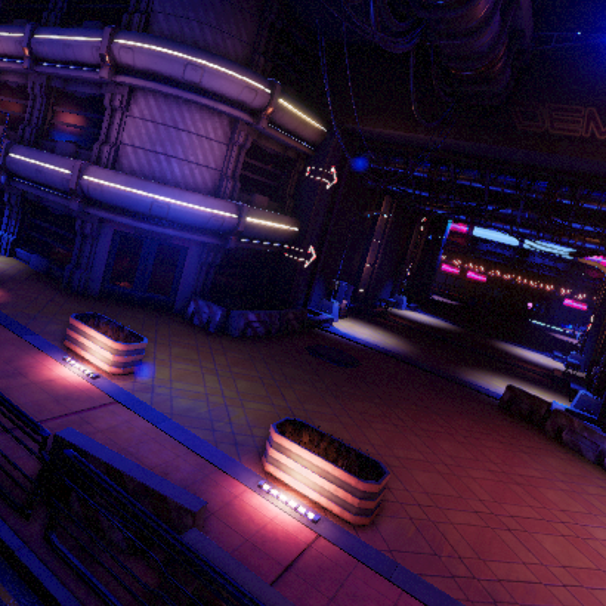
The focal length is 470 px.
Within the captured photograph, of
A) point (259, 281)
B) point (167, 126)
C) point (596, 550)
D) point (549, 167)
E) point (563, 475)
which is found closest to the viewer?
point (596, 550)

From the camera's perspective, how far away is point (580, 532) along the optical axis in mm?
10938

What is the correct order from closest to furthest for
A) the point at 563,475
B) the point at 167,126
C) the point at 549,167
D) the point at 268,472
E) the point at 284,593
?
the point at 284,593
the point at 268,472
the point at 563,475
the point at 167,126
the point at 549,167

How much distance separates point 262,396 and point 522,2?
1323 cm

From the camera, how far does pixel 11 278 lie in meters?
16.2

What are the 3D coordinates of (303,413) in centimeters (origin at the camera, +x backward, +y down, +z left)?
(-1258, 277, 3)

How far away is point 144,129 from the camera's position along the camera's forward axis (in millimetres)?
15741

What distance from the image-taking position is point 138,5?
50.3 feet

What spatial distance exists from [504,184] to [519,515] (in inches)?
587

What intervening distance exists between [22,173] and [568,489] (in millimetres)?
20485

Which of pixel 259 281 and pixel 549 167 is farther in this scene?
pixel 259 281

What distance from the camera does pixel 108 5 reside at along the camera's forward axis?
53.8 ft

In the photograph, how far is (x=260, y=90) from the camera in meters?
16.1

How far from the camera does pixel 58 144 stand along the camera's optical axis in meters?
17.4

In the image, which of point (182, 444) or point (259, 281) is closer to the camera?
point (182, 444)

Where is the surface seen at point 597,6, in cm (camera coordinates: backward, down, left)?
(-1642, -1045, -1032)

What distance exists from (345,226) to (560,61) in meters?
12.5

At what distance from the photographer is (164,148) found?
1587 cm

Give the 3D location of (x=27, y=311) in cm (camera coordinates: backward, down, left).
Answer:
(-1368, 23, 828)

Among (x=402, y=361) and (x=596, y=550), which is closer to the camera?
(x=596, y=550)

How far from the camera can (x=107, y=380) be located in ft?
35.9

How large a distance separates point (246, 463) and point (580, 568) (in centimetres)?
636

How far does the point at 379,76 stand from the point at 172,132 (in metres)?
9.58
